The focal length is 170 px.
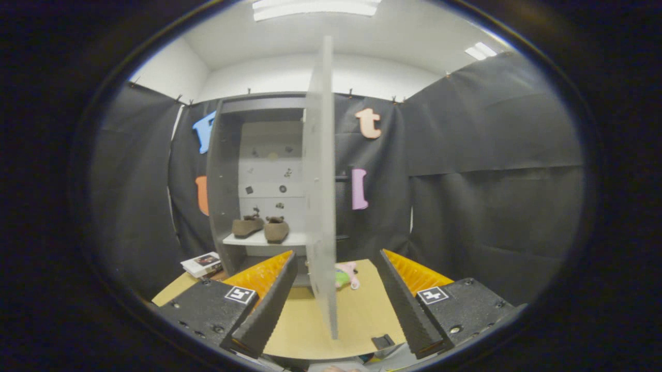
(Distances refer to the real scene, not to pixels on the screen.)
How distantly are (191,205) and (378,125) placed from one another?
1.438 metres

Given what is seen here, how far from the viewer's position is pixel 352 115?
1067mm

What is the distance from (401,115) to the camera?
3.646 feet

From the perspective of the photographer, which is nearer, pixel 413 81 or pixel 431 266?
pixel 431 266

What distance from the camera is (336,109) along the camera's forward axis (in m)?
1.048

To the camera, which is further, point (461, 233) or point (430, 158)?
point (430, 158)

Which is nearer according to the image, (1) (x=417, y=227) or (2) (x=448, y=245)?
(2) (x=448, y=245)

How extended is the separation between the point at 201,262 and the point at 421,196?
1380 millimetres

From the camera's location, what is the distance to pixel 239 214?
733mm

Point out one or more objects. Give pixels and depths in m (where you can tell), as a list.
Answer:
- cabinet door [321,186]
- small black clip [382,341]
- tan tabletop [357,315]: 0.463 m
- grey shoe cabinet [226,170]: 0.591 m

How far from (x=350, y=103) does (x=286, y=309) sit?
142.7 cm

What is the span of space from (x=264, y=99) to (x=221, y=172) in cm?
36.7

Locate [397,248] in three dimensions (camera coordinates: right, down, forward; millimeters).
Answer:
(459, 471, 1135)

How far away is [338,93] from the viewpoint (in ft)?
3.439

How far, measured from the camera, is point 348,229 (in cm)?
108.3

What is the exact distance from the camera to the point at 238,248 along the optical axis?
651 mm

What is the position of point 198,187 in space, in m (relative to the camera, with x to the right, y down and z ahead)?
(-0.888, -0.038, 0.834)

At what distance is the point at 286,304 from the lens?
529 millimetres
